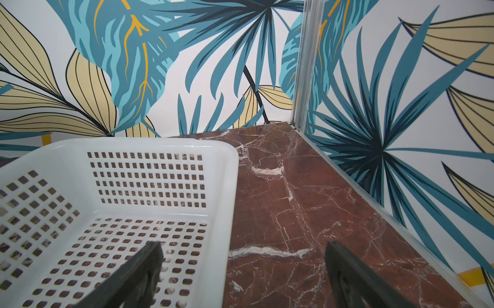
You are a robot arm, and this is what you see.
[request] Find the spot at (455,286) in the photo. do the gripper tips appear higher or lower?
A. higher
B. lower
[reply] A
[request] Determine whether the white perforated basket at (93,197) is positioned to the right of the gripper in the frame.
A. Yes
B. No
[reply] B
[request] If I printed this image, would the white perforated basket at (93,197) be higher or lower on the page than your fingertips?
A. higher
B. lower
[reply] A
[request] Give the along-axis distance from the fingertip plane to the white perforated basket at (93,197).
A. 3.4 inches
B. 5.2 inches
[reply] B
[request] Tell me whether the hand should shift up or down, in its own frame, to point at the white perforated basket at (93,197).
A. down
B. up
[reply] A
